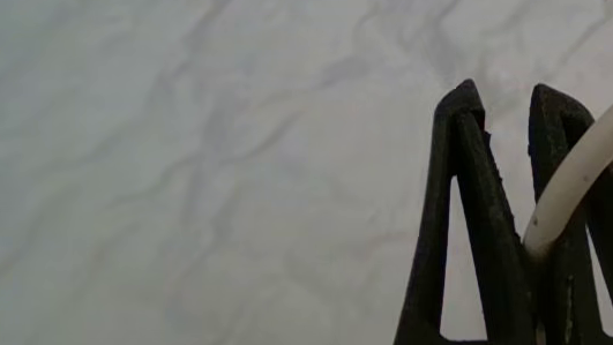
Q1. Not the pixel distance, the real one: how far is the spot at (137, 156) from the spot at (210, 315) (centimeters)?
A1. 15.3 cm or so.

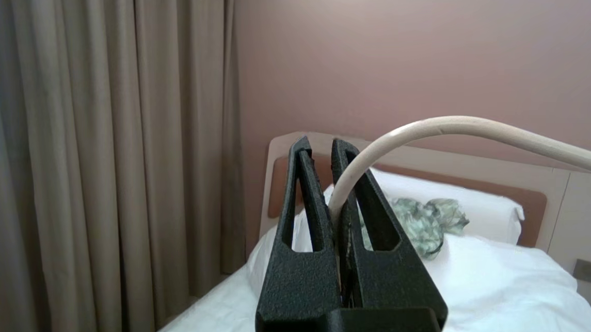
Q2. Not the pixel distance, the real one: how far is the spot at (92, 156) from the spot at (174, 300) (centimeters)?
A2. 92.7 cm or so.

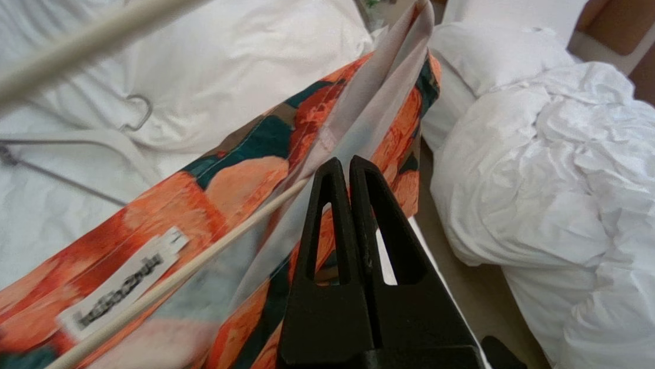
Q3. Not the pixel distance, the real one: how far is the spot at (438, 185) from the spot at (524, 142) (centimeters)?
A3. 29.4 cm or so.

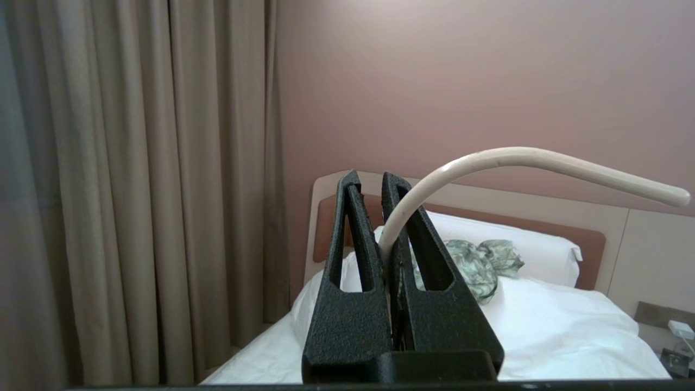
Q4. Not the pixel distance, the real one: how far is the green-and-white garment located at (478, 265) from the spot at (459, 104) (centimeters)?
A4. 88.8 cm or so.

